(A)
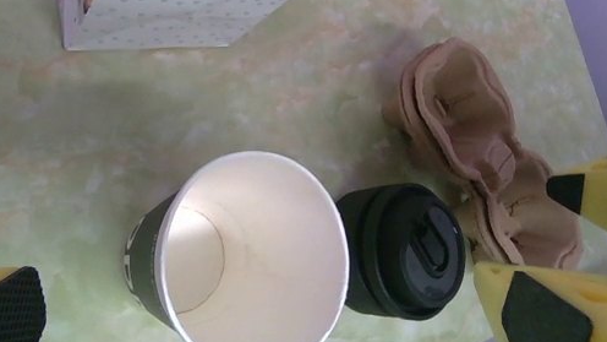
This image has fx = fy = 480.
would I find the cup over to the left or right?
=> Right
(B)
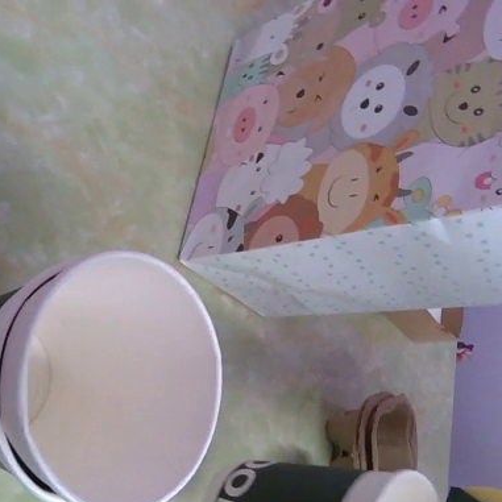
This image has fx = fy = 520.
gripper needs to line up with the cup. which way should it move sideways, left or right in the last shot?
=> Left
